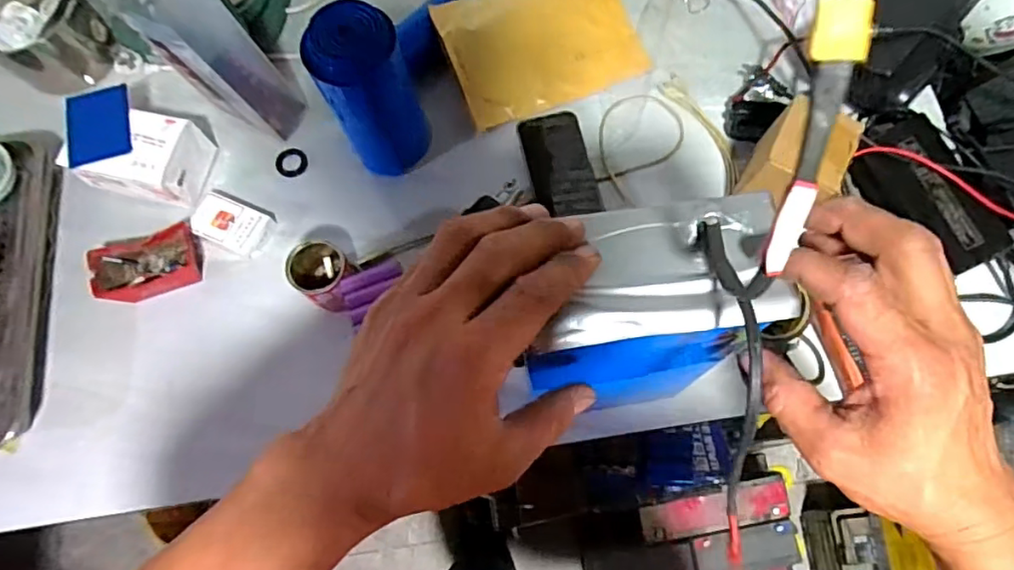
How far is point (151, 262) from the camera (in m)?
0.670
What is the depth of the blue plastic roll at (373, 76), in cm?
65.7
